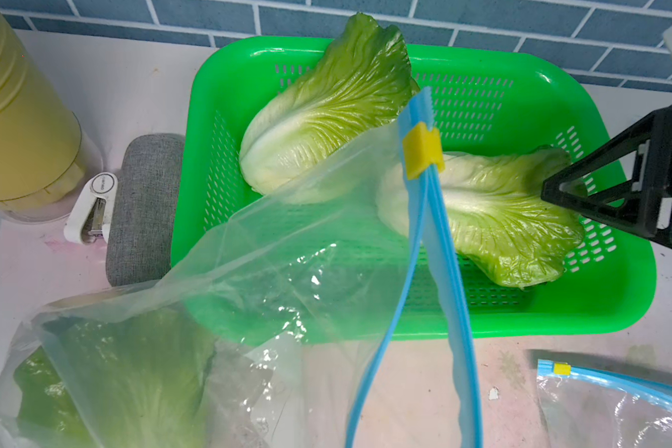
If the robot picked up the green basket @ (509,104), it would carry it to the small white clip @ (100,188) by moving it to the left in the frame.
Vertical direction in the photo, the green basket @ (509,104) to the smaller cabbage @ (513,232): down.
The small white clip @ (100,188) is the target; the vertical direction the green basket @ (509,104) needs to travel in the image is down.
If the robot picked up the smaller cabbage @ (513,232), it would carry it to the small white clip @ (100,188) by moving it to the left in the frame.
